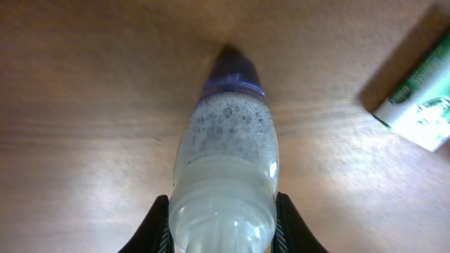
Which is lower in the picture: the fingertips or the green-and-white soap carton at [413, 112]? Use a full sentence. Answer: The fingertips are lower in the picture.
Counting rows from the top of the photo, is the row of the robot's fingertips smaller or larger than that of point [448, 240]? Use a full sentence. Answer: The row number is smaller for the robot's fingertips.
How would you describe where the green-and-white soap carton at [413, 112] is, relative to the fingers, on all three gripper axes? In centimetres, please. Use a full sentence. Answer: In the end effector's own frame, reaching the green-and-white soap carton takes a move of 14.4 centimetres to the right, 0.6 centimetres up and 9.0 centimetres forward.
